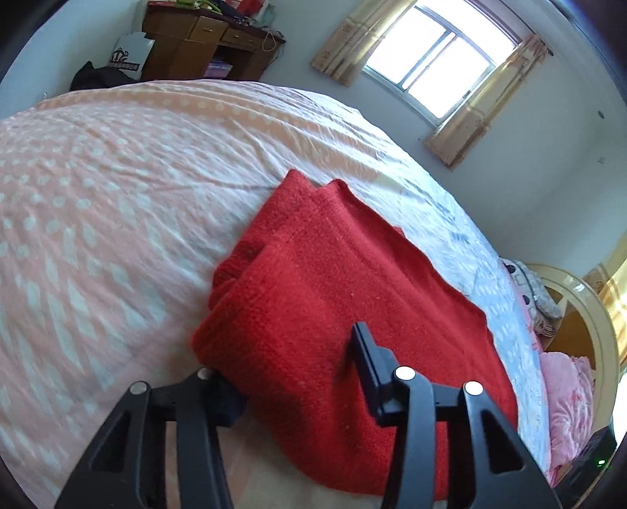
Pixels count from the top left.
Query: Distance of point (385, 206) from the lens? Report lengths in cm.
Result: The depth is 33.5 centimetres.
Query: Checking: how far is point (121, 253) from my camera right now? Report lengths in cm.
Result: Roughly 9.5 centimetres.
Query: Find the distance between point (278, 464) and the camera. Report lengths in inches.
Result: Roughly 3.2 inches.
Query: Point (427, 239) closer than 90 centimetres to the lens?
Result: Yes
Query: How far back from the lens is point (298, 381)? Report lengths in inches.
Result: 3.4 inches or so.
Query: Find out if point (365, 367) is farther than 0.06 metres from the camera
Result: Yes
